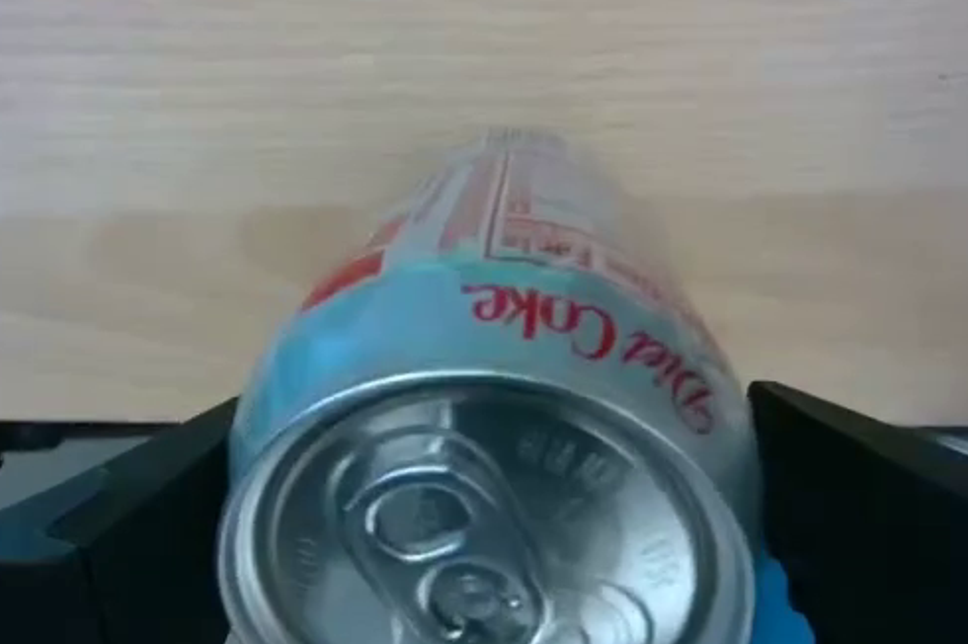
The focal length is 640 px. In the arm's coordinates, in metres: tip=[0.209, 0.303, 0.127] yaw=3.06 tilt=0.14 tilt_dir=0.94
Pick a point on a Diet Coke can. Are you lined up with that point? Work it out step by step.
Diet Coke can: at (477, 449)
Spot straight below the gripper: (536, 421)
Gap right in the image ~ -0.008 m
Gap up in the image ~ 0.020 m (measured parallel to the ground, though from here the point appears below the landing spot)
Image right, in the arm's axes = (cos(yaw), sin(yaw)) = (cos(3.06), sin(3.06)) = (-0.997, 0.082)
Image up, in the arm's axes = (-sin(yaw), cos(yaw)) = (-0.082, -0.997)
Move = gap right * image right + gap up * image up = -0.008 * (-0.997, 0.082) + 0.020 * (-0.082, -0.997) = (0.006, -0.021) m
New position = tip + move = (0.209, 0.303) + (0.006, -0.021) = (0.215, 0.282) m
Distance to move = sqrt(0.006**2 + (-0.021)**2) = 0.022 m
Lined up (within 0.02 m)? 0.022 >= 0.02, so no
